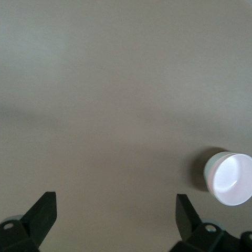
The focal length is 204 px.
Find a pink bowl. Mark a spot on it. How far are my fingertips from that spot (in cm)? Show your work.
Where the fingertips would meet: pixel (116, 205), depth ≈ 16.4 cm
Pink bowl: pixel (233, 178), depth ≈ 47.0 cm
Forward = object depth - fingertip depth = 47.0 - 16.4 = 30.6 cm
Right of the fingertips ≈ 25.4 cm
Down from the fingertips ≈ 5.4 cm
Straight-line distance = √(forward² + right² + down²) = √(30.6² + 25.4² + 5.4²) = 40.1 cm
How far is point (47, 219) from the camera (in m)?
0.137
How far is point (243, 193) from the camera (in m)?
0.462
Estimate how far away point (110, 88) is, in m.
0.445
